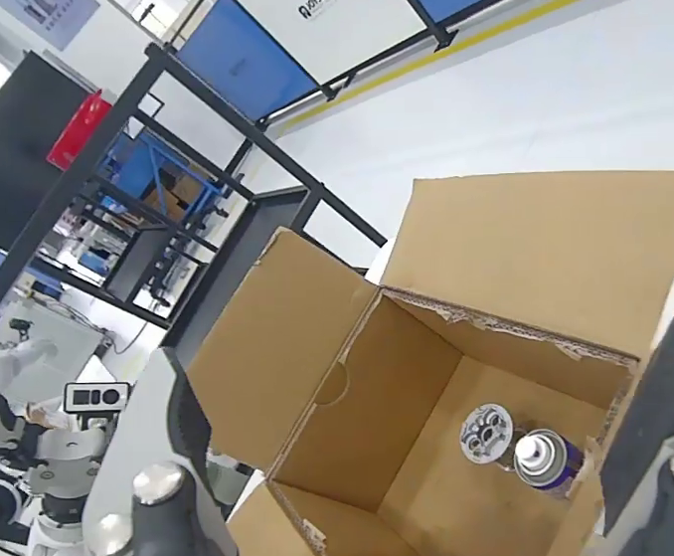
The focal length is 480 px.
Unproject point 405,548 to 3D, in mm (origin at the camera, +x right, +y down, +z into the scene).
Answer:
(64, 277, 467)

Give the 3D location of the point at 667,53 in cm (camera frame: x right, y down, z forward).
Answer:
(110.6, -76.9, 146.0)

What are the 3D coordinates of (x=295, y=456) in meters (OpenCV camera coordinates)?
(-0.043, 0.185, 0.493)

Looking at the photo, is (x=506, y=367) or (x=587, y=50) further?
(x=587, y=50)

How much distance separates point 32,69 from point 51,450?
126.05 inches

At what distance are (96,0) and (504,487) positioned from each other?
411.0 centimetres

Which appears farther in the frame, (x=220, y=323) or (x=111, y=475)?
(x=220, y=323)

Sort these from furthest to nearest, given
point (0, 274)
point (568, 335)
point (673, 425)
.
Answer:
point (0, 274) → point (568, 335) → point (673, 425)

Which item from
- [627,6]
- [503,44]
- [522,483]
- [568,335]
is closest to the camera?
[568,335]

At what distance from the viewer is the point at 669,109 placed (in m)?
1.319

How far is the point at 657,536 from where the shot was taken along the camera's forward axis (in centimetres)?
5.8

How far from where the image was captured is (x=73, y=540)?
1.745ft

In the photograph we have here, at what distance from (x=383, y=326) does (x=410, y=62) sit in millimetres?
3161

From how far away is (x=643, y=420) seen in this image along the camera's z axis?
7.7 cm

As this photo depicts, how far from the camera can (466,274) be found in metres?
0.398

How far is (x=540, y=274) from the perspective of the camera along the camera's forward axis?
1.077 ft

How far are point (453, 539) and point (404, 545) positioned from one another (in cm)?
5.4

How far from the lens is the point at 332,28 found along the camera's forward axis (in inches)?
137.85

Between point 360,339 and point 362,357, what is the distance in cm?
2.0

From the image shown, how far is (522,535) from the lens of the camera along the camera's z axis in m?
0.398

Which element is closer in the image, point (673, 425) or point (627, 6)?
point (673, 425)

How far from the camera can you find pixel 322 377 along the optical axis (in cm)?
50.1

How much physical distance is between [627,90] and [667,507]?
185.6cm
